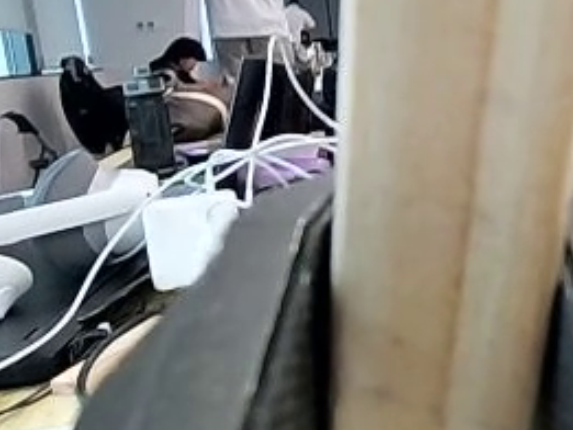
1. What's the depth to the wooden leg at column 470, row 156 in millimeters? A rough figure will do. Just the number.
61
2. So how far away from us is the spot at pixel column 16, row 420 in this picture in millimeters? A rough figure will do. Just the number.
443
3. I need to know: is the spot at pixel column 435, row 154 over 30 mm from the camera?
Yes.
4. Determine whether the spot at pixel column 567, row 231 or the spot at pixel column 20, row 290 is closer to the camera.
spot at pixel column 567, row 231
5. Checking: how far is the spot at pixel column 534, row 229 from my camera right now in millimeters? A rough figure will do. Just the number.
63
6. The wooden leg at column 470, row 156 and the spot at pixel column 536, row 242: distance in millimeters? A rough figure will do. Just the number.
11
7. How far is the spot at pixel column 536, row 242 from me, looking through this camera in millimeters? A rough figure will do. Just the number.
63
